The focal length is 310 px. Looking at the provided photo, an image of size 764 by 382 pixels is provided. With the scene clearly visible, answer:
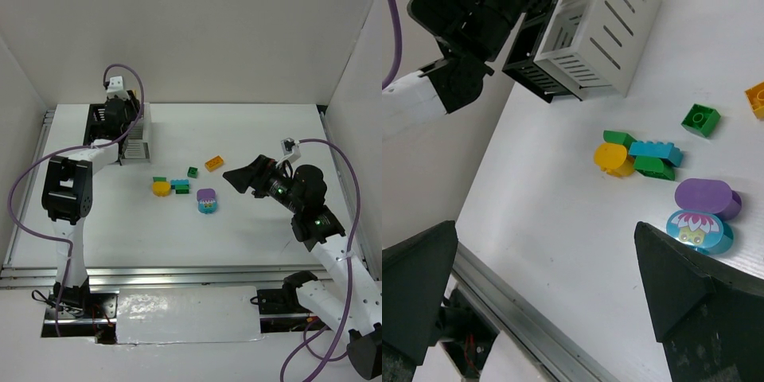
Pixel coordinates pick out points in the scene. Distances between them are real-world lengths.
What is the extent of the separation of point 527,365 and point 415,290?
1.437ft

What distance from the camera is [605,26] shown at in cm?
47.2

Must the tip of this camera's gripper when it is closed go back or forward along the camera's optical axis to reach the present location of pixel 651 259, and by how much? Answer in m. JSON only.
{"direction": "back", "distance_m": 0.025}

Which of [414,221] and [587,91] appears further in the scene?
[414,221]

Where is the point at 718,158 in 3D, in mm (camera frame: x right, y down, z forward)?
(176, -40, 384)

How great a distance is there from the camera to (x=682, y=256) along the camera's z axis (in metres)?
0.099

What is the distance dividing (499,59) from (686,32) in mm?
557

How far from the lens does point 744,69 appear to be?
0.399 metres

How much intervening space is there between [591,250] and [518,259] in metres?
0.176

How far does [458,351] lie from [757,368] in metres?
0.677

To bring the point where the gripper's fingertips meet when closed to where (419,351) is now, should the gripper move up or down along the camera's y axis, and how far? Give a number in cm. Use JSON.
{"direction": "down", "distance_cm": 3.9}

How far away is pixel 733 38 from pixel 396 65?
0.452 m

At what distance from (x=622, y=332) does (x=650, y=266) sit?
309mm

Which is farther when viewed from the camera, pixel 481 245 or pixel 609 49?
pixel 481 245

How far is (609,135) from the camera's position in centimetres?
47.8

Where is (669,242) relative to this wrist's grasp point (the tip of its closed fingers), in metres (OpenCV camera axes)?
(0.048, 0.001, -0.034)

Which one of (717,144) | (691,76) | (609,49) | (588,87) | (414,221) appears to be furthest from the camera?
(414,221)

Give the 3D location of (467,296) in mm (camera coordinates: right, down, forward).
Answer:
(-223, 222, 642)

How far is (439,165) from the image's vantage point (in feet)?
2.644

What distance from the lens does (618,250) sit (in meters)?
0.440

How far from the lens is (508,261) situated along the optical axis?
0.602m

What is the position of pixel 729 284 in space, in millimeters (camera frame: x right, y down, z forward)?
(38, 23, 77)

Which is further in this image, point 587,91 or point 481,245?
point 481,245

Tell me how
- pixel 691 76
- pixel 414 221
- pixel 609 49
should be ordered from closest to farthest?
pixel 691 76
pixel 609 49
pixel 414 221

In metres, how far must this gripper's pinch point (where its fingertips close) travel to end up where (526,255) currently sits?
0.441

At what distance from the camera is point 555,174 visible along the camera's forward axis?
58.9 centimetres

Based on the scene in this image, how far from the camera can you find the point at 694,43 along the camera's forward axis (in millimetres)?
467
